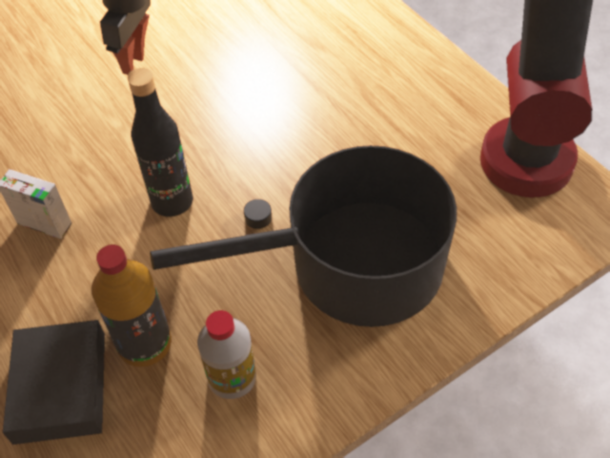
How far does the cylinder at (257, 214) lie from the point of view of this shot?
[a] 361.7 cm
[b] 59.7 cm
[c] 108.8 cm
[d] 198.4 cm
c
Now find how far the bottle at (227, 355) is from the cylinder at (257, 214).
[a] 26.2 cm
[b] 15.5 cm
a
For my depth test, please say which of the pot at (357, 235) and the bottle at (227, 355) is the farther object.
[a] the pot
[b] the bottle
a
How far into the scene is the box at (55, 383), counting from the camera?
[a] 93.1 cm
[b] 53.2 cm
[c] 30.4 cm
[d] 17.4 cm
a
What is the depth value of the spot at (434, 248)?
[a] 23.2 cm
[b] 49.7 cm
[c] 106.6 cm
[d] 228.7 cm
c
What is the distance between the camera and the spot at (151, 288)?
[a] 89.1 cm
[b] 162.0 cm
a
Which of these is closer to the viewer: the spot at (583, 385) or the spot at (566, 213)?
[a] the spot at (566, 213)
[b] the spot at (583, 385)
a
